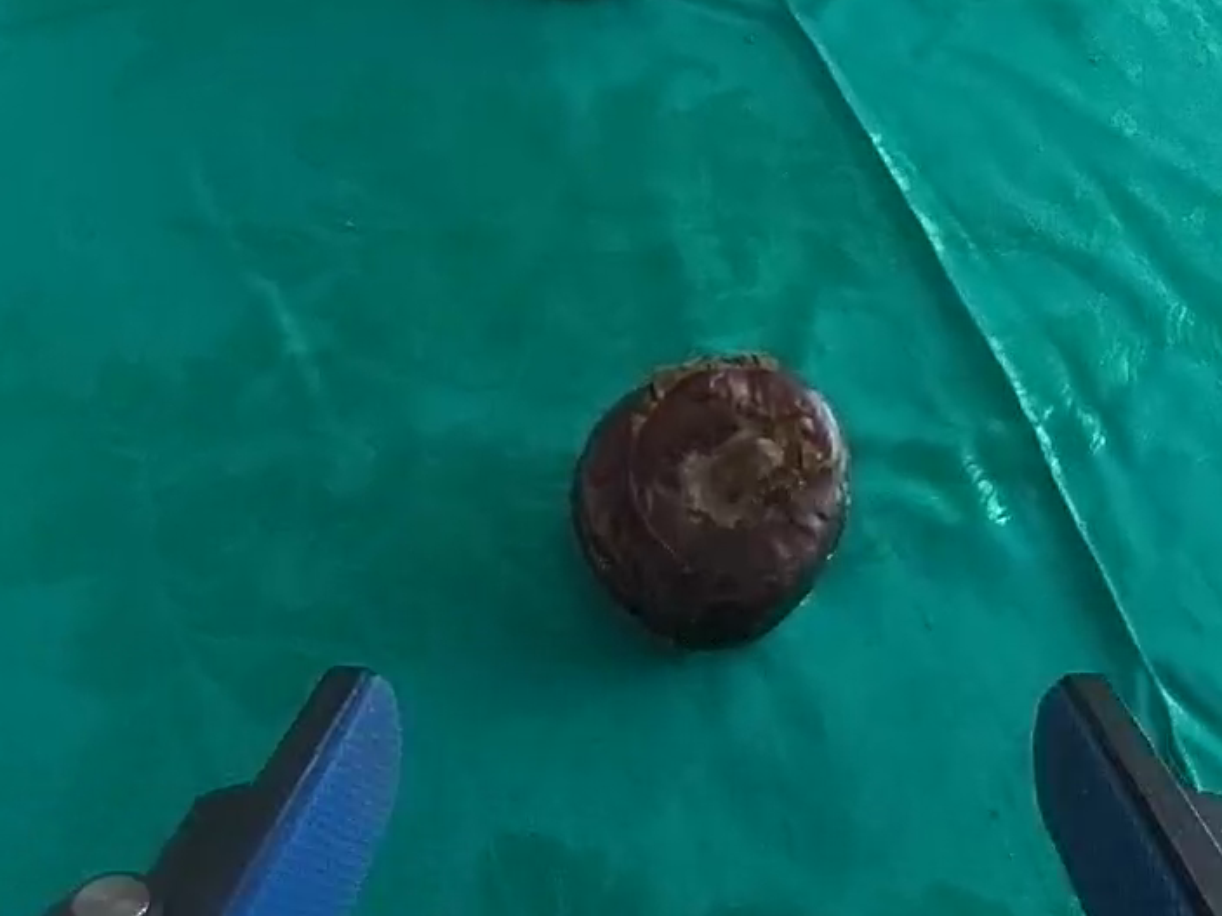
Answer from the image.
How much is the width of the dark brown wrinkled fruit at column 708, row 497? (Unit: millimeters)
44mm
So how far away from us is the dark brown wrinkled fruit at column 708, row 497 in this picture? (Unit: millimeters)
156mm
